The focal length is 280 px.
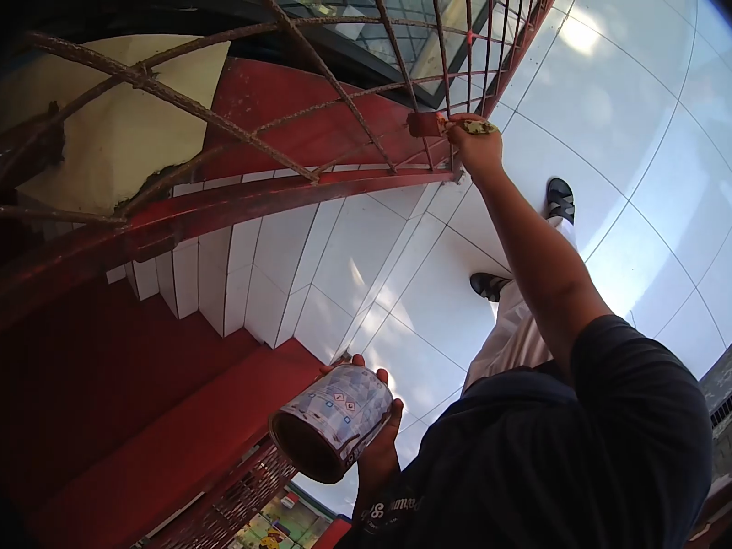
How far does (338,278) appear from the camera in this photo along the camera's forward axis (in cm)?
138.2

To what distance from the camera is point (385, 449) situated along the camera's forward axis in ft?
1.138

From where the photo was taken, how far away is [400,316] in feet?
4.915

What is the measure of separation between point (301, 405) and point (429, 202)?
3.616 ft

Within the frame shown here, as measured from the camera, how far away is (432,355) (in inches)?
57.92

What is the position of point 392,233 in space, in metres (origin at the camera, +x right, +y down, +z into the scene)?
(0.110, -0.169, 1.165)

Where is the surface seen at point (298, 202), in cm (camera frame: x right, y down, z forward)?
(-9.1, -9.7, 36.3)

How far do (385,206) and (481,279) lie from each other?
0.529 metres

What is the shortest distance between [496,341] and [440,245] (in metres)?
0.633

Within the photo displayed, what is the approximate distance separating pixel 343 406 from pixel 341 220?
107.0cm

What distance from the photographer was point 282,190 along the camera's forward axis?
0.332 meters

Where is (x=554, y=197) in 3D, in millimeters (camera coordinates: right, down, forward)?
(731, -306, 891)

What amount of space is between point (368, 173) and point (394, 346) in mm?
1246

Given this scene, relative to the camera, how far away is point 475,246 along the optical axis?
3.751 feet

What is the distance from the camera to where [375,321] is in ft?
5.235

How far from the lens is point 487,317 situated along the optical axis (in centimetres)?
121.6

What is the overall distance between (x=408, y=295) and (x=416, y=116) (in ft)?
3.434

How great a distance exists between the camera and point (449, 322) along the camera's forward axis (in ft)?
4.414
